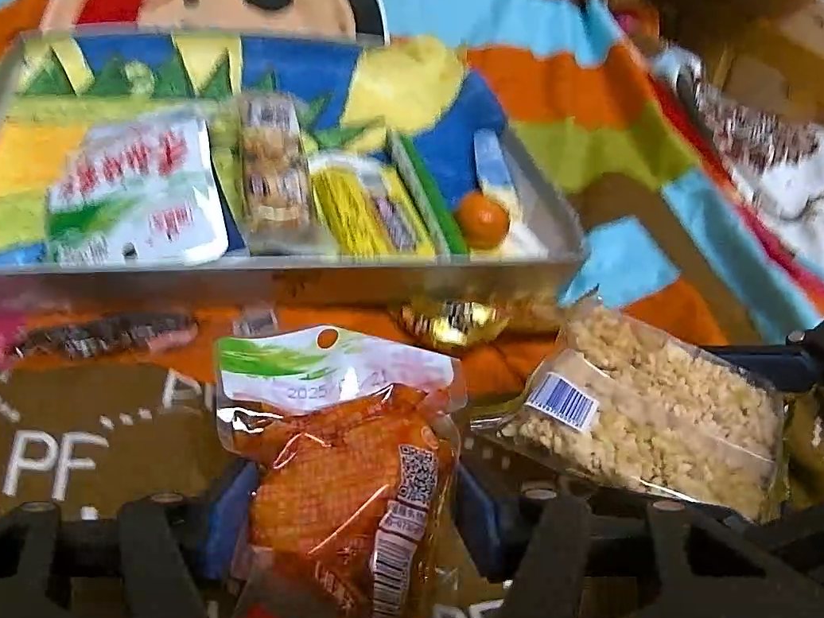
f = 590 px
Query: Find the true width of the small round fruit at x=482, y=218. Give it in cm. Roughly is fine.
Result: 3
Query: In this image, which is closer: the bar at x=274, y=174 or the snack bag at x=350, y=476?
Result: snack bag
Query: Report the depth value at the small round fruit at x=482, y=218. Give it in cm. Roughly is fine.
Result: 33
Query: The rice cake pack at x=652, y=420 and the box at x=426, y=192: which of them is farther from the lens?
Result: box
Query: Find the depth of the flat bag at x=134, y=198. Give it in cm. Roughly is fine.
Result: 27
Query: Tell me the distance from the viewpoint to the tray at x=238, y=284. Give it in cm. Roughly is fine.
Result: 26
